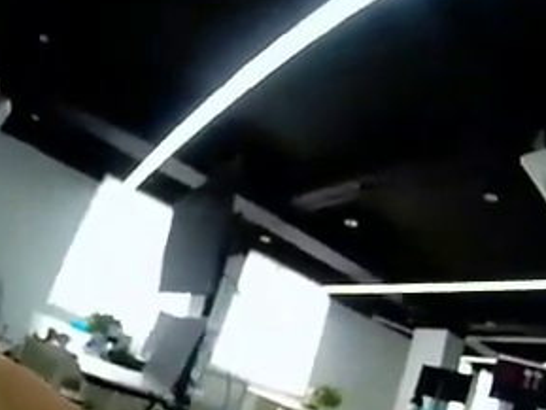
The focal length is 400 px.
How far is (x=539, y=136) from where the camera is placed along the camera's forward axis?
205.5cm

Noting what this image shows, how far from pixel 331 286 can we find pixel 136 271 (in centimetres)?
299.0

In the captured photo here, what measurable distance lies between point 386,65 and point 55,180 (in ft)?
14.126

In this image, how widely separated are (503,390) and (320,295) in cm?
424.3

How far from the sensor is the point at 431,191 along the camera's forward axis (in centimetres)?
324.8

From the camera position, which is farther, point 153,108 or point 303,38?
point 153,108

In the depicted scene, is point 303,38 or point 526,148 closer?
point 303,38

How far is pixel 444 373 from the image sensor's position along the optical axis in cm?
363.7

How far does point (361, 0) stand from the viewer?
161.4 cm

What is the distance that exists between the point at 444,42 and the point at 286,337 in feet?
16.710

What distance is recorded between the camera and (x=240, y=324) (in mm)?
5668

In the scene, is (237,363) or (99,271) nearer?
(99,271)

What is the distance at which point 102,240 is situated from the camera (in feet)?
16.023

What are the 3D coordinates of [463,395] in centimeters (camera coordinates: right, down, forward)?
(201.7, 192.3, 348.6)

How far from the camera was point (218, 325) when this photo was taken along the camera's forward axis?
542.1 cm

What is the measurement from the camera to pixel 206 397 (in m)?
3.100

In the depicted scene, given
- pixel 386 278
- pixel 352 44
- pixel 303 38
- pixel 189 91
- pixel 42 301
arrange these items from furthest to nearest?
1. pixel 386 278
2. pixel 42 301
3. pixel 189 91
4. pixel 352 44
5. pixel 303 38

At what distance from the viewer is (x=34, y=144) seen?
4642 millimetres

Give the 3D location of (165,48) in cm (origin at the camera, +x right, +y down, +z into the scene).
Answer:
(-79.2, -119.8, 277.7)

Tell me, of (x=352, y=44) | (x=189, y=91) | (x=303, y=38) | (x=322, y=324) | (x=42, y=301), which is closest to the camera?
(x=303, y=38)

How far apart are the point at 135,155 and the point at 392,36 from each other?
10.152ft

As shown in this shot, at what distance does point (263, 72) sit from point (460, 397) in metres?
3.600

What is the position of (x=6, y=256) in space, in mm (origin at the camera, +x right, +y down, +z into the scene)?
(-3288, 515, 4130)
